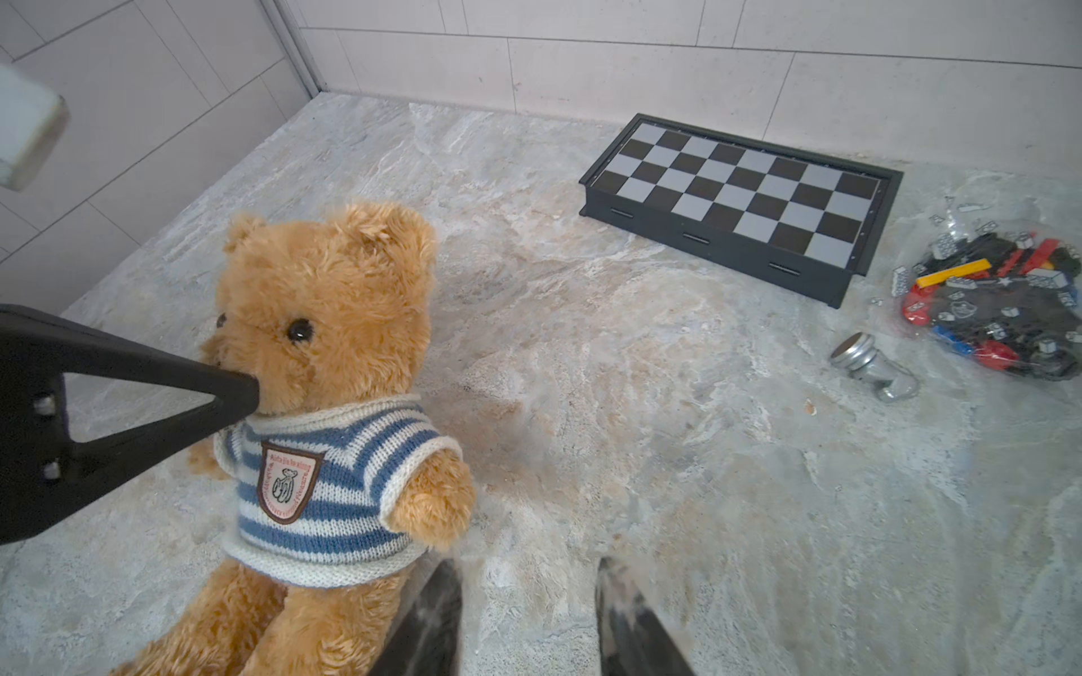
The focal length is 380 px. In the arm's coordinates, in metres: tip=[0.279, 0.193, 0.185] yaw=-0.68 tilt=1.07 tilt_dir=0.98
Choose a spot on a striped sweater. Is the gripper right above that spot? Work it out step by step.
Striped sweater: at (321, 468)
Spot straight below the gripper: (559, 618)
Gap right in the picture ≈ -0.110 m
Gap up in the picture ≈ 0.058 m
Picture right, in the arm's axes = (cos(yaw), sin(yaw)) = (cos(-0.68), sin(-0.68)) = (0.778, -0.629)
Picture up, in the arm's axes = (-sin(yaw), cos(yaw)) = (0.629, 0.778)
Move = gap right × picture right + gap up × picture up = -0.110 × (0.778, -0.629) + 0.058 × (0.629, 0.778) = (-0.049, 0.114) m
Target = tip + move = (0.279, 0.193) + (-0.049, 0.114) = (0.230, 0.307) m
Distance to move = √((-0.049)² + 0.114²) = 0.124 m
Lined up (within 0.02 m)? 0.124 ≥ 0.02, so no
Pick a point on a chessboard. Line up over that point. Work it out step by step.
Chessboard: at (802, 205)
Spot straight below the gripper: (559, 618)
Gap right in the picture ≈ 0.230 m
Gap up in the picture ≈ 0.279 m
Picture right, in the arm's axes = (cos(yaw), sin(yaw)) = (cos(-0.68), sin(-0.68)) = (0.778, -0.629)
Picture up, in the arm's axes = (-sin(yaw), cos(yaw)) = (0.629, 0.778)
Move = gap right × picture right + gap up × picture up = 0.230 × (0.778, -0.629) + 0.279 × (0.629, 0.778) = (0.354, 0.072) m
Target = tip + move = (0.279, 0.193) + (0.354, 0.072) = (0.633, 0.265) m
Distance to move = √(0.354² + 0.072²) = 0.361 m
Lined up before moving (within 0.02 m)? 0.361 ≥ 0.02, so no
